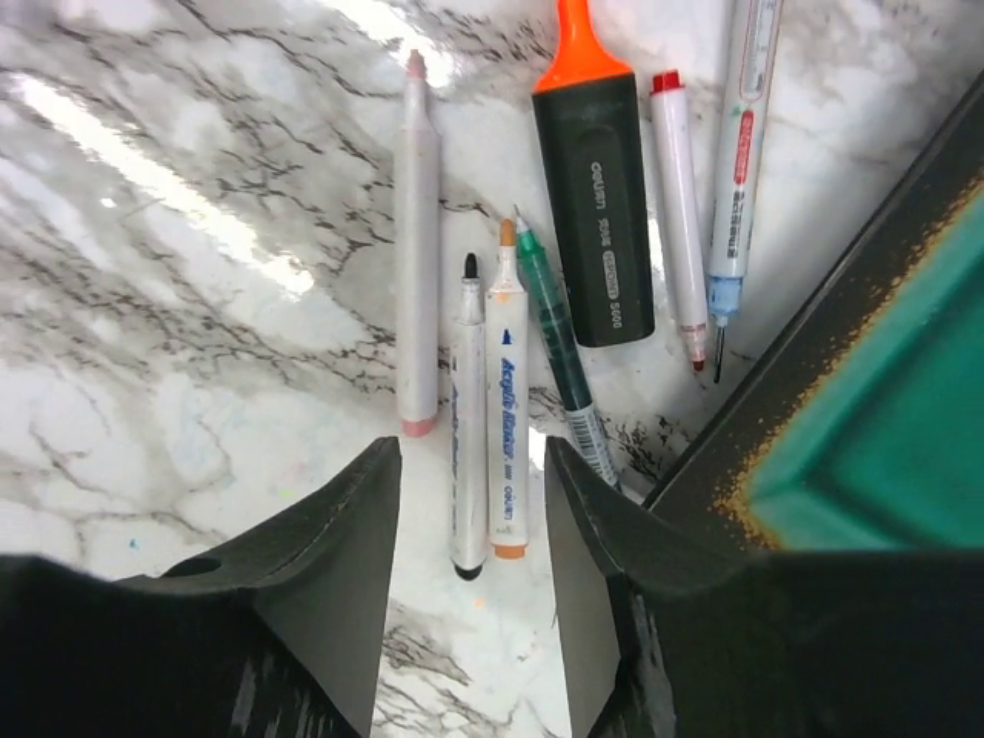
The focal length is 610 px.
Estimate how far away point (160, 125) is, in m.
0.17
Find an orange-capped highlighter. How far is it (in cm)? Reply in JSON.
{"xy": [586, 103], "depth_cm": 15.5}
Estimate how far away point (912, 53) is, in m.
0.16
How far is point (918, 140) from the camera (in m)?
0.17
